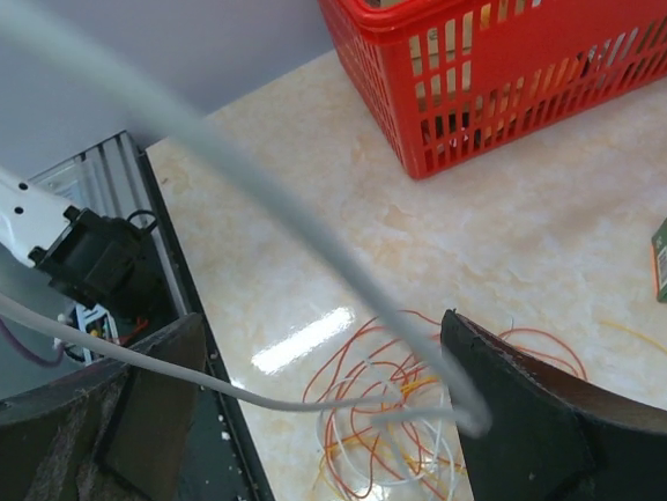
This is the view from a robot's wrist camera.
the spot at pixel (219, 19) distance from viewpoint: 25.3 inches
the spot at pixel (140, 375) distance from viewpoint: 3.9 inches
the spot at pixel (571, 378) distance from viewpoint: 3.7 inches
the spot at pixel (111, 155) distance from viewpoint: 26.8 inches
